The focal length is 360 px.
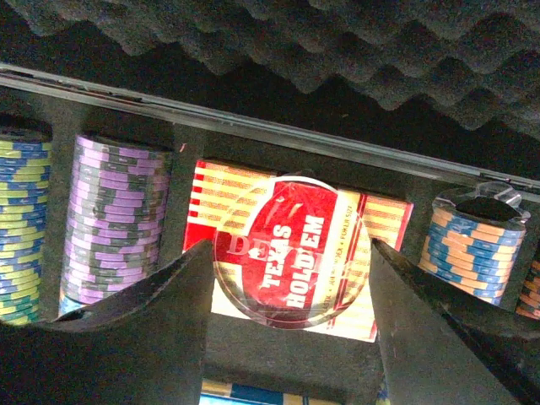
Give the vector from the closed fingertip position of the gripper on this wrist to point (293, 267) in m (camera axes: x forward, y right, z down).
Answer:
(0.004, 0.000, 0.010)

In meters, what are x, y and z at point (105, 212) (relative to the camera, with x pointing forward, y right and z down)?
(0.146, -0.064, 0.004)

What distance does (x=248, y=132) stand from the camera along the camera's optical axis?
0.150 m

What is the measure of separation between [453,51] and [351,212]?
0.069 m

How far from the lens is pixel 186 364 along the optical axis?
10.0 cm

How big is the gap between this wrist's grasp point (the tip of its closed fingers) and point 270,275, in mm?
17

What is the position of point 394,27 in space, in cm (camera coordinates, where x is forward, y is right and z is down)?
(9.6, 3.4, -4.8)

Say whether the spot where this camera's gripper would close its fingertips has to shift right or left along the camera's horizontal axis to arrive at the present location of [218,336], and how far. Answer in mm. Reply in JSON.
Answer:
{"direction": "left", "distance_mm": 33}

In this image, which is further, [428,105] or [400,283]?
[428,105]

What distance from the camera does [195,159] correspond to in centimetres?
15.5

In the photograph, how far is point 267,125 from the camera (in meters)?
0.146

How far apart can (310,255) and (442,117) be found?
76 millimetres

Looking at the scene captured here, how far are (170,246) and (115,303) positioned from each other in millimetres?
79

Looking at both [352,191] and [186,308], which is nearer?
[186,308]

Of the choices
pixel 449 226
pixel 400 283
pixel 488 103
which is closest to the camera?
pixel 400 283

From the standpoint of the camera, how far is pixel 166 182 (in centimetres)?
15.4

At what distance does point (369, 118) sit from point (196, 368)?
0.354ft

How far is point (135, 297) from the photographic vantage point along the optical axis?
0.286ft

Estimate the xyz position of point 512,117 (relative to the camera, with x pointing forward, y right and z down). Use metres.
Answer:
(0.132, 0.092, -0.032)

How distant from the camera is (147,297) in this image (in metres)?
0.087

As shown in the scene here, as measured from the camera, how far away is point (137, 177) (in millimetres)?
146

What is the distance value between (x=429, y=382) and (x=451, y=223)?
8.6 centimetres

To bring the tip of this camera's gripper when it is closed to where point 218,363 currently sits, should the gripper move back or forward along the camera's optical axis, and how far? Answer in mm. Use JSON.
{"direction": "forward", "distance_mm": 25}

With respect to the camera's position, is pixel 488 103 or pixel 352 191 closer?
pixel 488 103

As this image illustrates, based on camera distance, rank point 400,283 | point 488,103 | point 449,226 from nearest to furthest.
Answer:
1. point 400,283
2. point 488,103
3. point 449,226

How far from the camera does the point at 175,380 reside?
9.1 centimetres

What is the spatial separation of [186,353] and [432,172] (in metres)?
0.117
